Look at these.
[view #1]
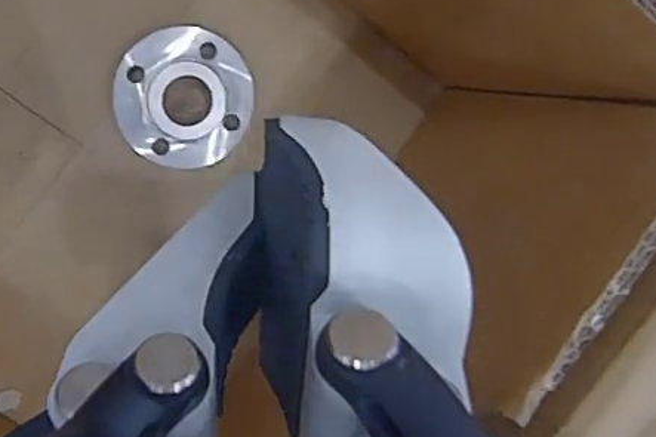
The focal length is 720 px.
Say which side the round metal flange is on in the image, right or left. Left
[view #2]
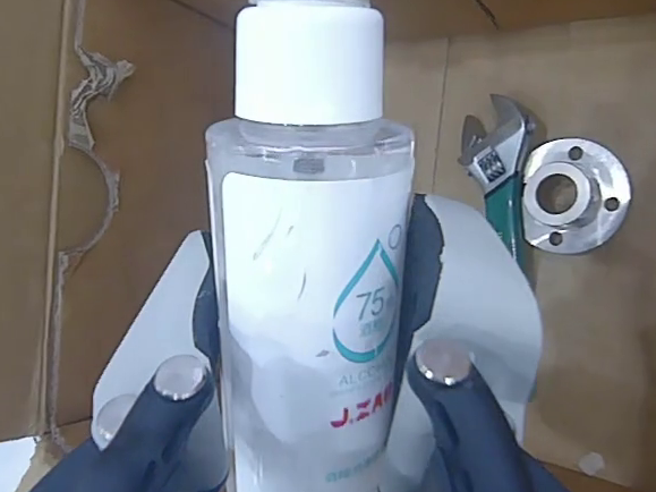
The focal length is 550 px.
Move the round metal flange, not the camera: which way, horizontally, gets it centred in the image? Left
